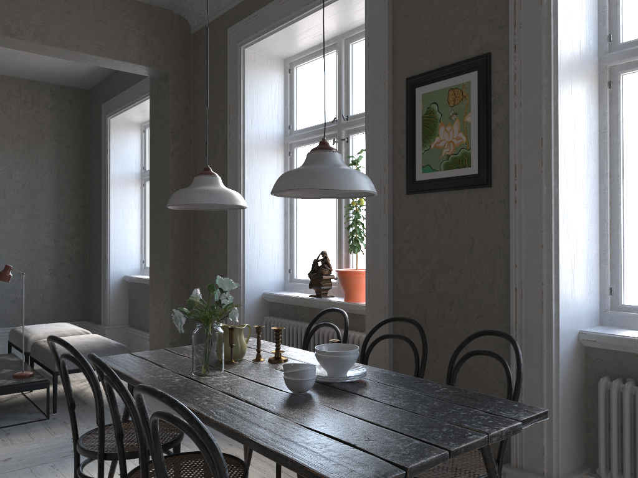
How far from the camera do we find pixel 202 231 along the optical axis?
4713 millimetres

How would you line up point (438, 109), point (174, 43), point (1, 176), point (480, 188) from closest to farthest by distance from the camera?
point (480, 188) → point (438, 109) → point (174, 43) → point (1, 176)

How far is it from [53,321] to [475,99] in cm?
629

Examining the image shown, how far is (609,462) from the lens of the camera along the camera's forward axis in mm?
2297

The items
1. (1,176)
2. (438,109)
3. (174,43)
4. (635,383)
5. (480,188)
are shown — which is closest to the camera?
(635,383)

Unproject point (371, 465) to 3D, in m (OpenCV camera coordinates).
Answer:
(0.07, 0.56, 1.37)

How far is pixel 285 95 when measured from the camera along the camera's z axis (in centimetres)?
443

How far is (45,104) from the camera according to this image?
6868 mm

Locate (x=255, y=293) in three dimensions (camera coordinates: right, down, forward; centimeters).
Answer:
(-67, 42, 424)

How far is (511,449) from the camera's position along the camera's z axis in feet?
7.87

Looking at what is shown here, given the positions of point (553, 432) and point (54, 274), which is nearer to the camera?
point (553, 432)

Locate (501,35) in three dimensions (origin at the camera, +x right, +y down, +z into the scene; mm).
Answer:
(715, -918, 2491)

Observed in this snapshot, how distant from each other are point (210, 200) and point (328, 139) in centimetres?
176

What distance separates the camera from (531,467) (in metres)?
2.33

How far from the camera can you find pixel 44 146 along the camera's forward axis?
6.86m

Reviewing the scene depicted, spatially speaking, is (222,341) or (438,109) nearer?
(222,341)

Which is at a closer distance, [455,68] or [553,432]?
[553,432]

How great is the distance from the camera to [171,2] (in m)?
4.60

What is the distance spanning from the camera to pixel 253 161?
4235 mm

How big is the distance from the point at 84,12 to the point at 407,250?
329cm

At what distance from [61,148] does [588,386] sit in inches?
266

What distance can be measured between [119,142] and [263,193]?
3200 mm

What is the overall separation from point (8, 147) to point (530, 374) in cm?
664
